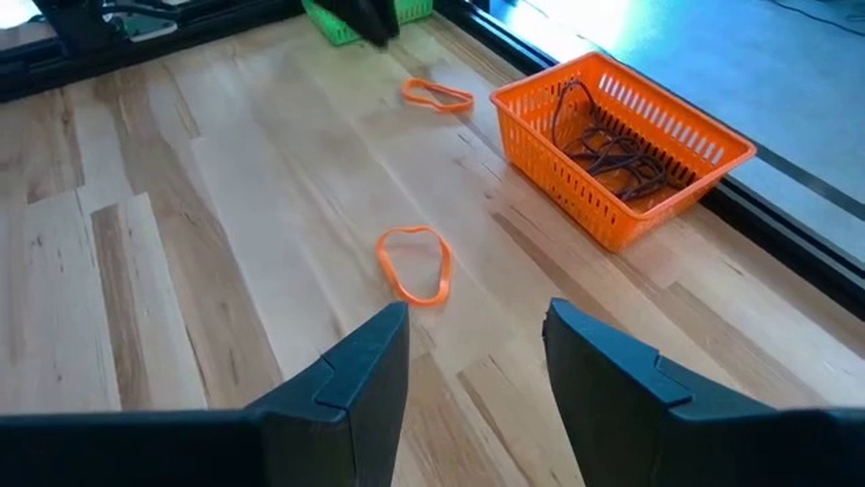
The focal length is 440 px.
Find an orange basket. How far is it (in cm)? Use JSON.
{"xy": [683, 137], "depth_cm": 32.4}
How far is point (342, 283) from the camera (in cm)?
30.1
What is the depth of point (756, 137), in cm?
164.9
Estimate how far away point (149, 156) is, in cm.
39.0
